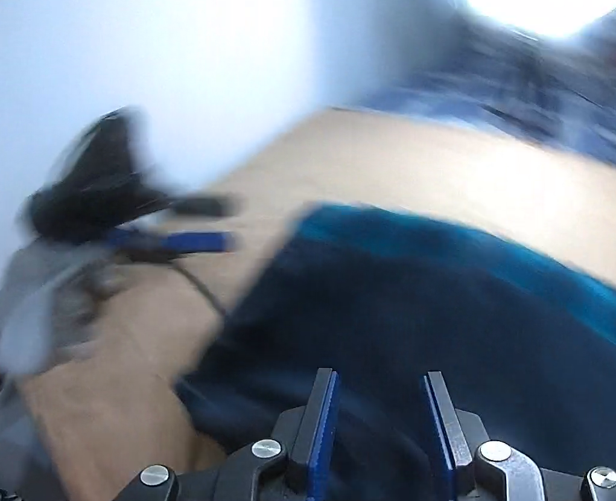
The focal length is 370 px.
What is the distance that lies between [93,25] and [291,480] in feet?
1.821

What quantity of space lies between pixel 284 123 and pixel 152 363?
494 mm

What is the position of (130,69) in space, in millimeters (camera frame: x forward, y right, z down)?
(444, -260, -258)

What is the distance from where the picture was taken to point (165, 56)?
1.549 ft

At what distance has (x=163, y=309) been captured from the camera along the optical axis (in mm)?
403

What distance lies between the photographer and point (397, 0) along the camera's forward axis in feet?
2.436

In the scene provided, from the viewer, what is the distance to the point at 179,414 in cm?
29.9

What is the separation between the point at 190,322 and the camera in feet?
1.245

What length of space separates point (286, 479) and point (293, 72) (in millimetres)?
689

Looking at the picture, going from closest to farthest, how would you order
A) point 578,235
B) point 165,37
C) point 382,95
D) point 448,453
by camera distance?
point 448,453 → point 578,235 → point 165,37 → point 382,95

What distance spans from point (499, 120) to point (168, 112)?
1.842 ft

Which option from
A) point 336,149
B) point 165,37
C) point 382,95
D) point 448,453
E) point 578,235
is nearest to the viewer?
point 448,453

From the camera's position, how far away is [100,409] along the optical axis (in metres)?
0.323

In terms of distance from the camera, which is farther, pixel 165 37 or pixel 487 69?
pixel 487 69

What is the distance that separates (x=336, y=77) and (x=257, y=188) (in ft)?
1.143

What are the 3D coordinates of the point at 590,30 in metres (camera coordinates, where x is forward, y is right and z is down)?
(0.672, 0.735, -0.641)

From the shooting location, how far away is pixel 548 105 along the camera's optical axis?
61.8 centimetres

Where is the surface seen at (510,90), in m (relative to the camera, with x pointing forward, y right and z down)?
(0.703, 0.443, -0.379)

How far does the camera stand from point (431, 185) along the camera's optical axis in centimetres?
45.6

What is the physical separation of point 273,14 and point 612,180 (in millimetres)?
606

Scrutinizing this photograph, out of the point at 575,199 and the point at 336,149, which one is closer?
the point at 575,199

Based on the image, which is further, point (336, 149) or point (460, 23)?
point (460, 23)

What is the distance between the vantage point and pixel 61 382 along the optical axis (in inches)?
14.30
